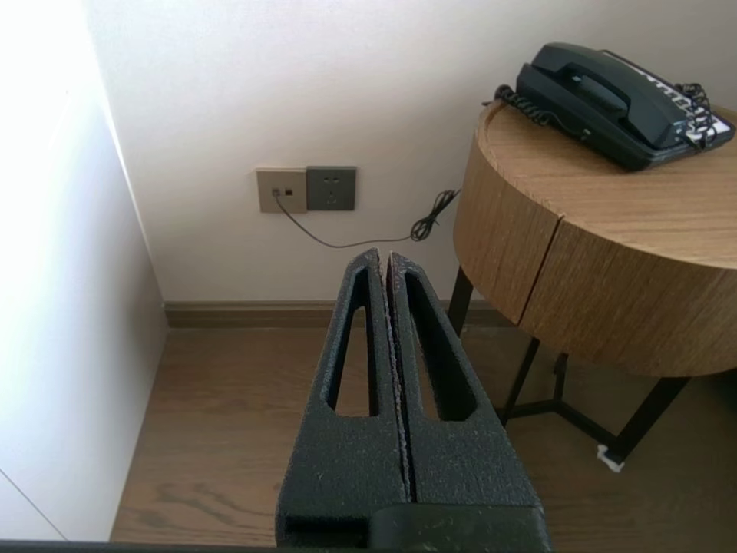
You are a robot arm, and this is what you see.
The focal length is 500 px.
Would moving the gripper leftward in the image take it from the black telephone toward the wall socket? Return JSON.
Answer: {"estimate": "yes"}
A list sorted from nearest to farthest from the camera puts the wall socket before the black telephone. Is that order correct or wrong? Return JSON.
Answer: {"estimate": "wrong"}
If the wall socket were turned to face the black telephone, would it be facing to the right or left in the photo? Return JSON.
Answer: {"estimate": "right"}
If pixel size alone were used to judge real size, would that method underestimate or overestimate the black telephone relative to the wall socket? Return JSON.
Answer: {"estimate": "overestimate"}
